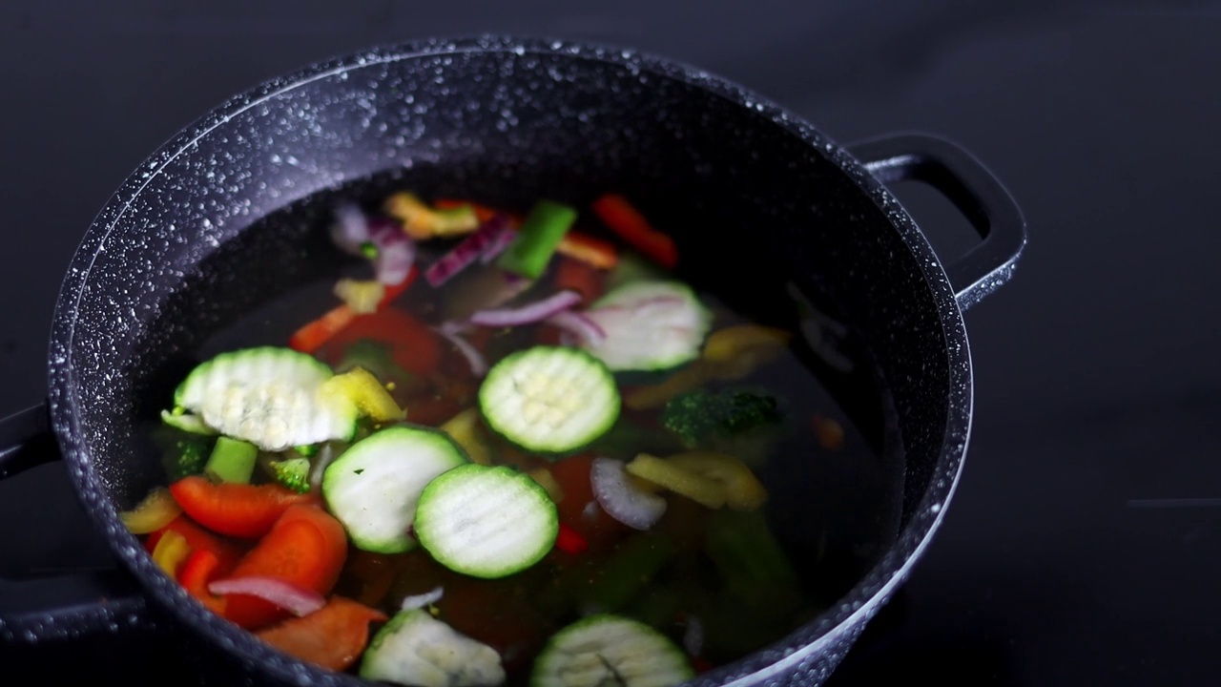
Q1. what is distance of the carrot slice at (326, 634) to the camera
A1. 19.7 inches.

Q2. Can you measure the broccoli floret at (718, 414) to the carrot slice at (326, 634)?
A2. 5.6 inches.

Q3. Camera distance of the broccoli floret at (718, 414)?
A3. 22.0 inches.

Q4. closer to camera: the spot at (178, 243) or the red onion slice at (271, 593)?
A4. The red onion slice at (271, 593).

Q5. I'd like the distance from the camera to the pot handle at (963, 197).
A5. 22.1 inches.

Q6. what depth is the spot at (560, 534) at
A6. 20.8 inches.

